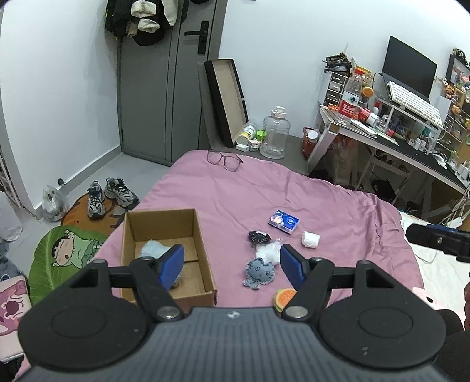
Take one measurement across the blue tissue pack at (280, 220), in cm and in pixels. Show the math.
Real size ~ 7.6 cm
Edges: (271, 215), (296, 228)
Size in pixels = sqrt((296 - 271)**2 + (228 - 215)**2) = 28 px
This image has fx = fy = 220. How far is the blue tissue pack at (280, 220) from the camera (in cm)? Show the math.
Depth = focal length * real size / size in pixels = 220 * 7.6 / 28 = 59.7 cm
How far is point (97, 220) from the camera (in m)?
1.063
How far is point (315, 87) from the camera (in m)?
1.034
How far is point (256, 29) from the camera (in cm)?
93.3
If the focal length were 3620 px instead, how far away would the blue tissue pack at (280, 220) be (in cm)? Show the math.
Depth = focal length * real size / size in pixels = 3620 * 7.6 / 28 = 982.6 cm
